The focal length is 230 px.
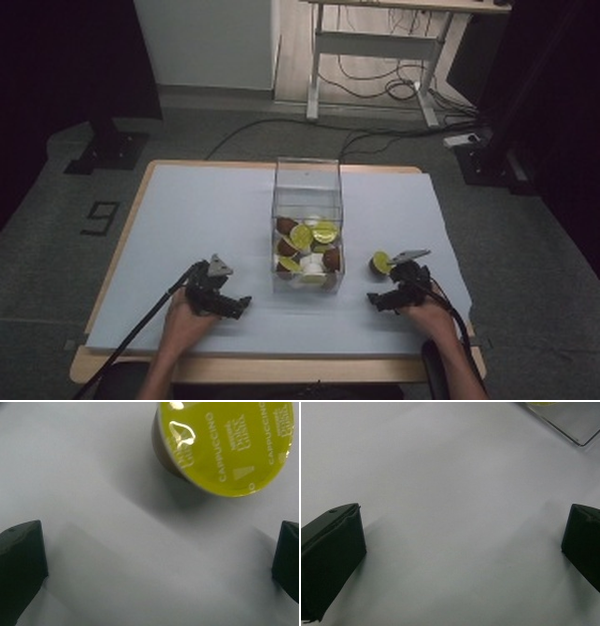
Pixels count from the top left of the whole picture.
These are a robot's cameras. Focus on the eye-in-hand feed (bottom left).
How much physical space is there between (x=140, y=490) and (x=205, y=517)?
31 mm

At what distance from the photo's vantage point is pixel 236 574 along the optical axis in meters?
0.098

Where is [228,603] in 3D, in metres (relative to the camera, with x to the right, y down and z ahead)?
(0.032, 0.036, 0.095)

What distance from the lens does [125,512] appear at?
0.336 ft

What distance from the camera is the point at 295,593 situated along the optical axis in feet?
0.257

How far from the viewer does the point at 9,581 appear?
0.061 m

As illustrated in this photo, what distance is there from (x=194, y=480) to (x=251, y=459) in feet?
0.075

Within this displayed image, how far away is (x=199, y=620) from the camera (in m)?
0.092

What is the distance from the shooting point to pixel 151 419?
11.7 centimetres

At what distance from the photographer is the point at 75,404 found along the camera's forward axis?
117mm

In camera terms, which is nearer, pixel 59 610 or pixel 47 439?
pixel 59 610

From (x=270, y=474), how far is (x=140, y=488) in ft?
0.171

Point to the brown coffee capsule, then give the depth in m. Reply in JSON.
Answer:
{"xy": [222, 437], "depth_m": 0.078}

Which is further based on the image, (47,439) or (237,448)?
(47,439)

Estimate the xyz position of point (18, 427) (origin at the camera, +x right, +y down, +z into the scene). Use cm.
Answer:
(-6.5, -4.3, 11.2)

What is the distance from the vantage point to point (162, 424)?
2.85 inches

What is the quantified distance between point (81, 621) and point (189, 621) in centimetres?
4.2
